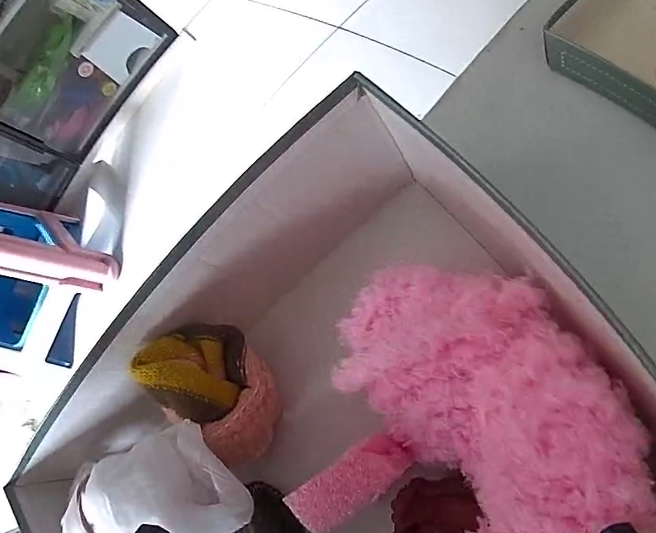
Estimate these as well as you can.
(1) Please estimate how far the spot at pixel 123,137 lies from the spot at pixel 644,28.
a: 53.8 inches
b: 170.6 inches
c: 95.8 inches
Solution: a: 53.8 inches
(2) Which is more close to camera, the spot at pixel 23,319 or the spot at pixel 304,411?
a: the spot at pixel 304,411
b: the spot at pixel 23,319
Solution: a: the spot at pixel 304,411
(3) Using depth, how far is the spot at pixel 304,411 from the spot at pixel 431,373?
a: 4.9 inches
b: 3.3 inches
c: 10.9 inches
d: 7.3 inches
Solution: b: 3.3 inches
